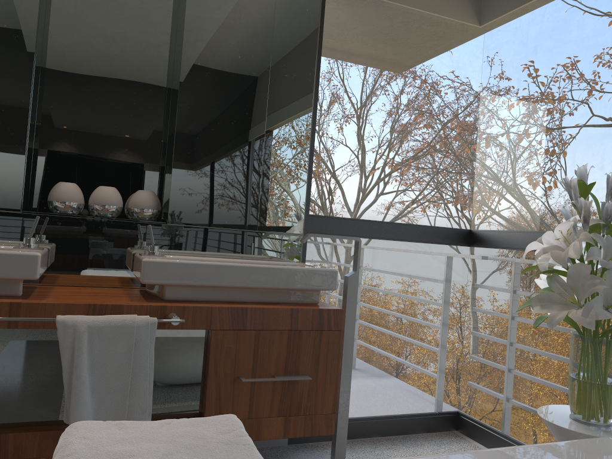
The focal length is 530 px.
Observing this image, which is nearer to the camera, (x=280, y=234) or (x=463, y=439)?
(x=280, y=234)

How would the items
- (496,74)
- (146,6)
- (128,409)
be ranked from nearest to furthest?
(128,409)
(146,6)
(496,74)

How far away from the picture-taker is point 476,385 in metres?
7.14

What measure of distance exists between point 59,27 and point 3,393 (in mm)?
1514

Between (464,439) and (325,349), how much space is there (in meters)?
1.20

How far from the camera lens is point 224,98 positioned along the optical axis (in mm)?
2312

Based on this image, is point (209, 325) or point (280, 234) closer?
point (209, 325)

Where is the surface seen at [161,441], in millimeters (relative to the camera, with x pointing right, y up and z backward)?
(-231, -346, -843)

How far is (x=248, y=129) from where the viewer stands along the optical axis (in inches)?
92.7

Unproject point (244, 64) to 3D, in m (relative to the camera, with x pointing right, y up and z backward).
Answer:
(-0.27, 0.71, -2.35)

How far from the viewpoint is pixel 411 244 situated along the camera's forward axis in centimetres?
528

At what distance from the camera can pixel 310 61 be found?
2.49 meters

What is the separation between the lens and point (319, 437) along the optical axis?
8.31ft

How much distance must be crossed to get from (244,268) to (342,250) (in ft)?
10.2

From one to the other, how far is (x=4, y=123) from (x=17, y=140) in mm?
76

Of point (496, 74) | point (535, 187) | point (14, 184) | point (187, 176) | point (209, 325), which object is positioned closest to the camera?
point (209, 325)

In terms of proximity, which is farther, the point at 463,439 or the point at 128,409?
the point at 463,439

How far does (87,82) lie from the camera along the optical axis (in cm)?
232

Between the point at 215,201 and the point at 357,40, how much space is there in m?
6.47

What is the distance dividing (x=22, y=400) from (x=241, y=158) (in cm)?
124

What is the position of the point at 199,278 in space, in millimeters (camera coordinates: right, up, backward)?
(-378, -192, -1889)

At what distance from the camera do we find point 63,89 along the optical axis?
2.28m

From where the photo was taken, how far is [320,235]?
7.22 feet
